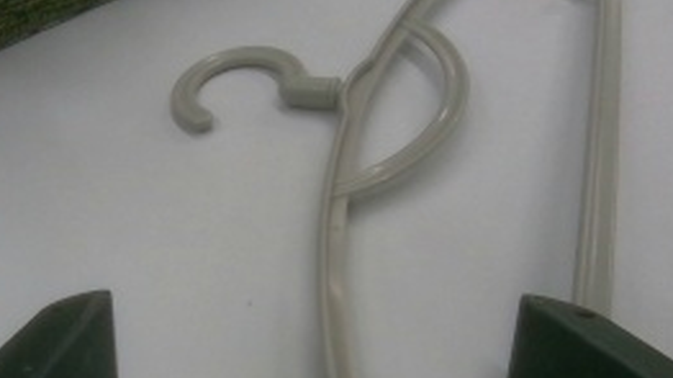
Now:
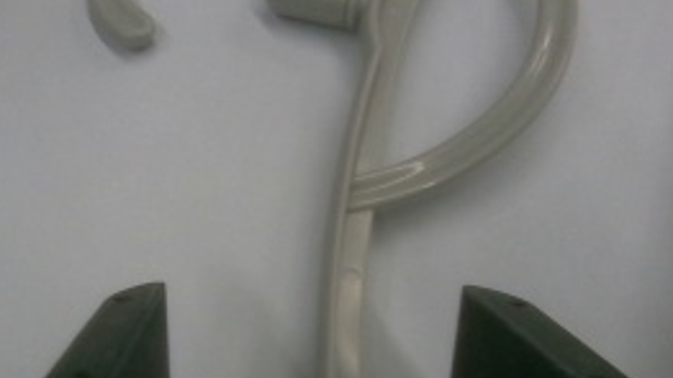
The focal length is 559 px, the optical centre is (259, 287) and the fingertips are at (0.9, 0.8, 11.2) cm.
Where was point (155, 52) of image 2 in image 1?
[212, 133]
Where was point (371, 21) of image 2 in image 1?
[342, 101]
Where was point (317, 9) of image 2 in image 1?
[311, 98]
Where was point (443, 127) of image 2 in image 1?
[393, 151]
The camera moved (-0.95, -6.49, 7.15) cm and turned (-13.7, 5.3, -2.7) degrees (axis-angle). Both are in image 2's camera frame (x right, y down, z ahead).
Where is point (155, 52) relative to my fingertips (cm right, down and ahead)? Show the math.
Match in image 1: (212, 133)
Lens distortion: small
Without the rotation = (212, 133) rotated by (13.7, -5.3, 2.7) degrees = (163, -31)
Shift in y = -31 − 52 = -83 px
Pixels from centre = -31 − 287 = -318 px
Depth = (focal length × move down − pixels from centre × move ahead) / shift = (559 × (-6.49) − (-318) × 7.15) / (-83) = (-3627.91 − (-2273.7)) / (-83) = -1354.21 / (-83) = 16.3 cm
Right of the camera = (x − centre x) × depth / focal length = (155 − 259) × 16.3 / 559 = -3.0 cm
Down from the camera = (y − centre y) × depth / focal length = (52 − 287) × 16.3 / 559 = -6.9 cm
From the fingertips = (right, down, depth) − fingertips = (-3.0, -6.9, 16.3) − (0.9, 0.8, 11.2) = (-3.9, -7.7, 5.1) cm
Between the fingers? no
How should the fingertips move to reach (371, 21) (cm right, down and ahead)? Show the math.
Match in image 1: (342, 101)
Lens distortion: small
Without the rotation = (342, 101) rotated by (13.7, -5.3, 2.7) degrees = (309, -57)
Shift in y = -57 − 21 = -78 px
Pixels from centre = -57 − 287 = -344 px
Depth = (focal length × move down − pixels from centre × move ahead) / shift = (559 × (-6.49) − (-344) × 7.15) / (-78) = (-3627.91 − (-2459.6)) / (-78) = -1168.31 / (-78) = 15.0 cm
Right of the camera = (x − centre x) × depth / focal length = (371 − 259) × 15.0 / 559 = 3.0 cm
Down from the camera = (y − centre y) × depth / focal length = (21 − 287) × 15.0 / 559 = -7.1 cm
From the fingertips = (right, down, depth) − fingertips = (3.0, -7.1, 15.0) − (0.9, 0.8, 11.2) = (2.1, -7.9, 3.8) cm
Between the fingers? no
